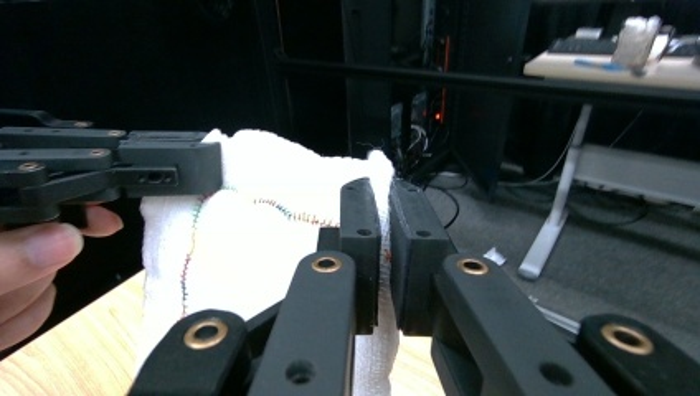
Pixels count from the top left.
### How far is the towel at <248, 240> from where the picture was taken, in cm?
About 15 cm.

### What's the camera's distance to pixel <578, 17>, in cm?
Around 150 cm.

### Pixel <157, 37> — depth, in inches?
43 in, roughly.

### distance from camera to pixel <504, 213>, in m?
The camera is 1.66 m from pixel <504, 213>.

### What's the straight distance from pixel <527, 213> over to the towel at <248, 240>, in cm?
That's roughly 172 cm.

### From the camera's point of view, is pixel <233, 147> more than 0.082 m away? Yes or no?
yes

